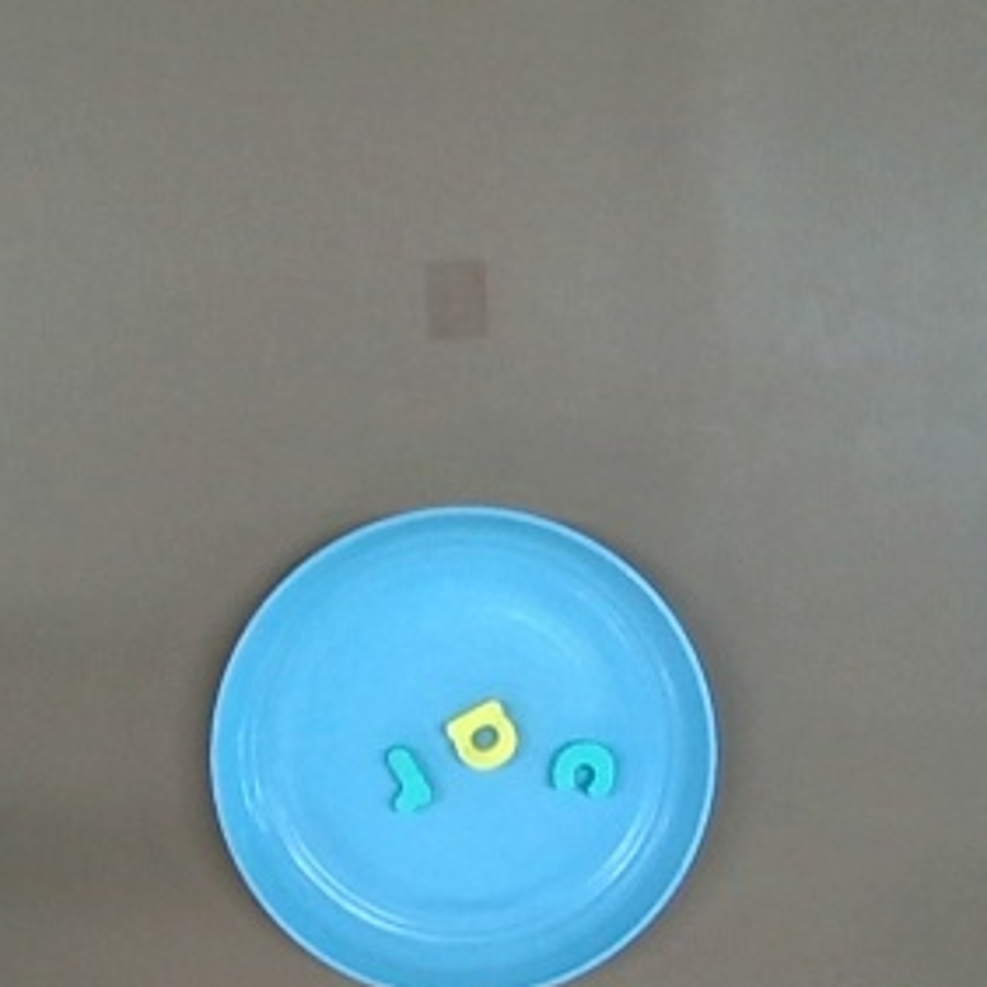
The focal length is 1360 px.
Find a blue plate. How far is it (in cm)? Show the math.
Position in the image: (348, 883)
Opposite edges: (211, 756), (715, 756)
Size in pixels = 715 - 211 = 504 px
Physical size ≈ 19.9 cm
Distance from the camera = focal length * physical size / size in pixels = 1360 * 19.9 / 504 = 53.7 cm
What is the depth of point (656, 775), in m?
0.55
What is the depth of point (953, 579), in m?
0.55
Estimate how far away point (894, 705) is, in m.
0.56
